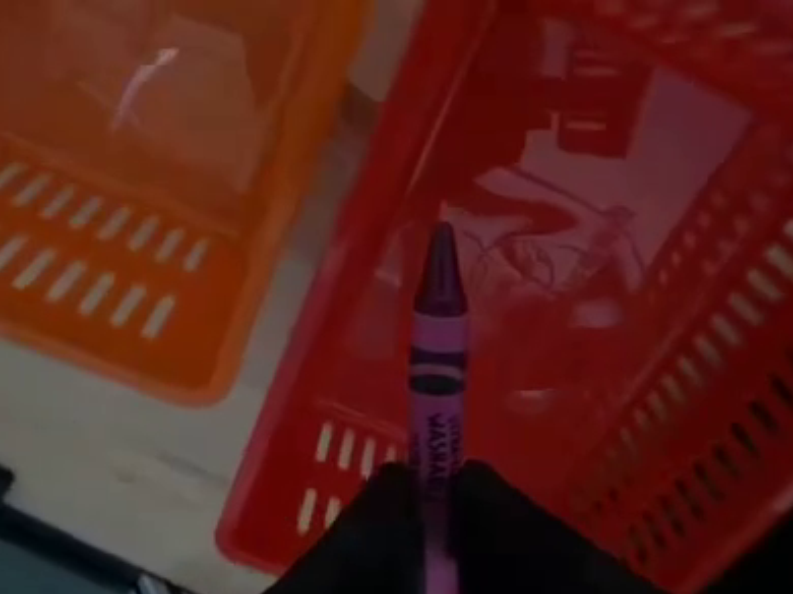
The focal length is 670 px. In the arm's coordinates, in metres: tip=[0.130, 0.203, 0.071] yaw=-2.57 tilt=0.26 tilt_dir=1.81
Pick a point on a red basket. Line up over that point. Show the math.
Red basket: at (720, 182)
Where the gripper would land: (438, 262)
Gap right in the image ≈ 0.067 m
Gap up in the image ≈ 0.025 m
Image right, in the arm's axes = (cos(yaw), sin(yaw)) = (cos(-2.57), sin(-2.57)) = (-0.841, -0.541)
Image up, in the arm's axes = (-sin(yaw), cos(yaw)) = (0.541, -0.841)
Move = gap right × image right + gap up × image up = 0.067 × (-0.841, -0.541) + 0.025 × (0.541, -0.841) = (-0.043, -0.057) m
New position = tip + move = (0.130, 0.203) + (-0.043, -0.057) = (0.087, 0.146) m
Distance to move = √((-0.043)² + (-0.057)²) = 0.071 m
Lined up before the move (within 0.02 m)? 0.071 ≥ 0.02, so no
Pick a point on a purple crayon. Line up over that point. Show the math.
Purple crayon: at (436, 373)
Where the gripper would land: (438, 262)
Gap right in the image ≈ -0.001 m
Gap up in the image ≈ 0.022 m (measured in the arm's xy plane; from this camera angle, the point appears below the landing spot)
Image right, in the arm's axes = (cos(yaw), sin(yaw)) = (cos(-2.57), sin(-2.57)) = (-0.841, -0.541)
Image up, in the arm's axes = (-sin(yaw), cos(yaw)) = (0.541, -0.841)
Move = gap right × image right + gap up × image up = -0.001 × (-0.841, -0.541) + 0.022 × (0.541, -0.841) = (0.013, -0.018) m
New position = tip + move = (0.130, 0.203) + (0.013, -0.018) = (0.143, 0.185) m
Distance to move = √(0.013² + (-0.018)²) = 0.022 m
Lined up before the move (within 0.02 m)? 0.022 ≥ 0.02, so no
